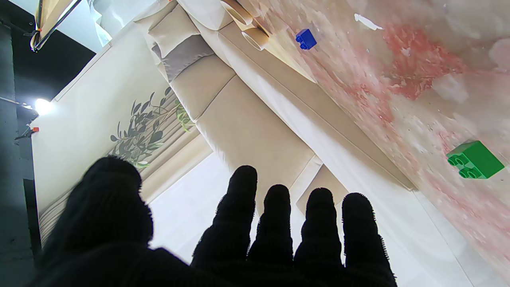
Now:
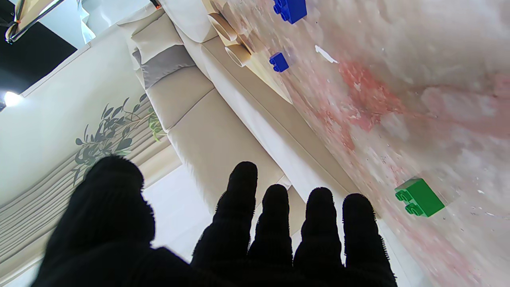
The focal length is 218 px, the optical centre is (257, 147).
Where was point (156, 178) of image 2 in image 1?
[190, 166]
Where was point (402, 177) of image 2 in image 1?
[452, 142]
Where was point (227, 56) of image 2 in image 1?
[245, 41]
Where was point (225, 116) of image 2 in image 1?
[250, 101]
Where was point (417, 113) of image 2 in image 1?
[480, 70]
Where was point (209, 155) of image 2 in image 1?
[238, 141]
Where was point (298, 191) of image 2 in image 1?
[330, 169]
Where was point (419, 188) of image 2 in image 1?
[476, 151]
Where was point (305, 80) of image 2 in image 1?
[338, 54]
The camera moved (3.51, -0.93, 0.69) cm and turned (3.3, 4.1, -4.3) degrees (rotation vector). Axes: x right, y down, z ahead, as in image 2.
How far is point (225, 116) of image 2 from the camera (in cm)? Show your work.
Same point in image 1: (250, 101)
Lens distortion: small
With the camera's turn undone = (250, 101) rotated by (-3.3, -4.1, 4.3) degrees = (237, 113)
Disparity in x = 237 - 225 = 12 px
Pixels from centre = 237 - 257 = -20 px
Depth = (focal length * move right - pixels from centre * move ahead) / disparity = (218 * 3.51 - (-20) * 0.69) / 12 = (765.18 - (-13.8)) / 12 = 778.98 / 12 = 64.9 cm
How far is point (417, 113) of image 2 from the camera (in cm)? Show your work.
Same point in image 1: (480, 70)
Lens distortion: too large to triangulate
Depth ≈ 16.3 cm
